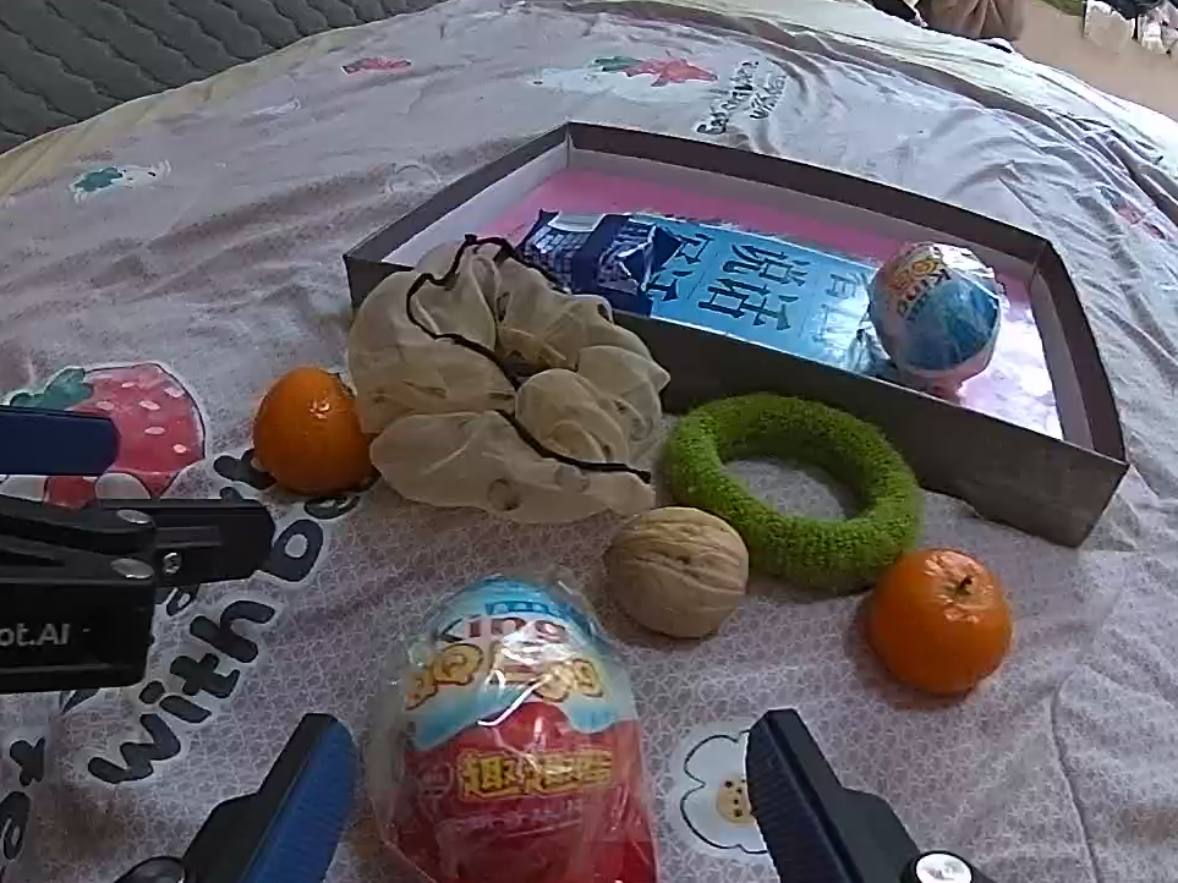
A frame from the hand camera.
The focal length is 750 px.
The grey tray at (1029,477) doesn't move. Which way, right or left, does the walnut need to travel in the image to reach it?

right

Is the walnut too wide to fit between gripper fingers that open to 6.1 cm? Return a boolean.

false

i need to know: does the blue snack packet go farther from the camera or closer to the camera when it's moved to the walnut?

closer

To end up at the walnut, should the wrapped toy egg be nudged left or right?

left

